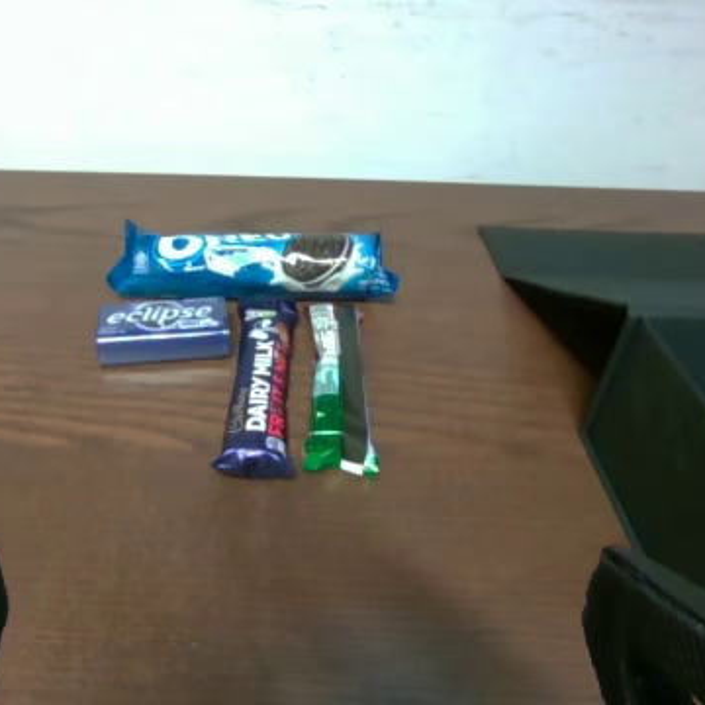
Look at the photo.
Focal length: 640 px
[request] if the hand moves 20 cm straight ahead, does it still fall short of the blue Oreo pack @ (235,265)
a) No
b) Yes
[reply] b
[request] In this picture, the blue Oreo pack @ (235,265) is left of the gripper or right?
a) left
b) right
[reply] a
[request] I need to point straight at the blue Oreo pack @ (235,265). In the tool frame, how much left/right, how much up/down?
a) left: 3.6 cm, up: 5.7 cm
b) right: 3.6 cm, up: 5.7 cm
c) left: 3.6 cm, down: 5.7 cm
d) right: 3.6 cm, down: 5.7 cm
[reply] c
